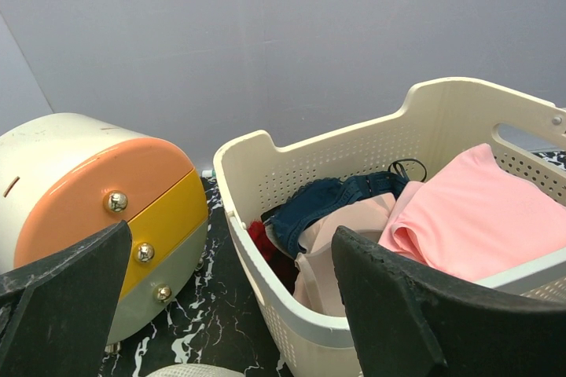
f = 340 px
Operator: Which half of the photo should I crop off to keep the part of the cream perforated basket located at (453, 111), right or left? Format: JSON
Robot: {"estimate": "left"}
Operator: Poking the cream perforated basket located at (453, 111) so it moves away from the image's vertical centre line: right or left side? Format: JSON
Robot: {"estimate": "left"}
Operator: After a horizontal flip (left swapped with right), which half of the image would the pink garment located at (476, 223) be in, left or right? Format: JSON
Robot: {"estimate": "left"}
